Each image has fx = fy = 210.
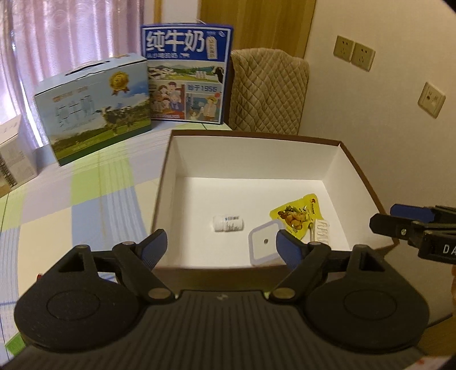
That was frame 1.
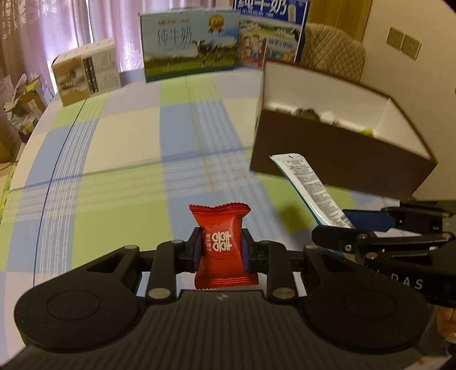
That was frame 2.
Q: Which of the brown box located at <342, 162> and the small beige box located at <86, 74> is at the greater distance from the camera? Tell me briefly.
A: The small beige box, it's more distant.
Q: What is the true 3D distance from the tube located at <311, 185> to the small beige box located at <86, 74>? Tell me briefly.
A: About 0.568 m, straight-line.
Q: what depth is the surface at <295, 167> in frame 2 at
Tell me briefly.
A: Depth: 0.196 m.
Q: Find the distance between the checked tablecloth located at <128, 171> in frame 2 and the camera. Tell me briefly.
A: 0.325 m, roughly.
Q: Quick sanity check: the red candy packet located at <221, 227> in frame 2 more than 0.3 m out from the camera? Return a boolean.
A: false
